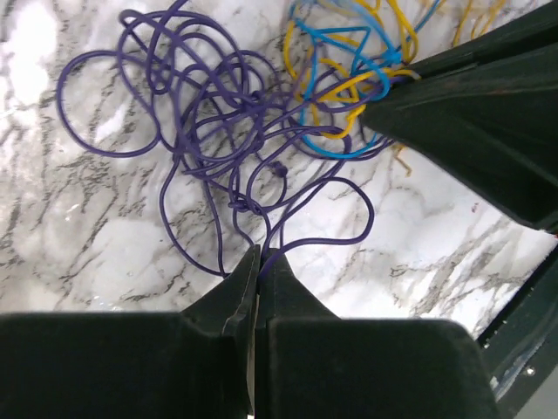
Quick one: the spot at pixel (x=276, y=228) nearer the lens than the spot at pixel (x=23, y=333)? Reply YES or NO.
NO.
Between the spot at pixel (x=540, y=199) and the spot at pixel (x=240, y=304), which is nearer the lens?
The spot at pixel (x=240, y=304).
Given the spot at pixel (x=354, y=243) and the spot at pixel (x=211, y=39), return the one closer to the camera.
The spot at pixel (x=211, y=39).
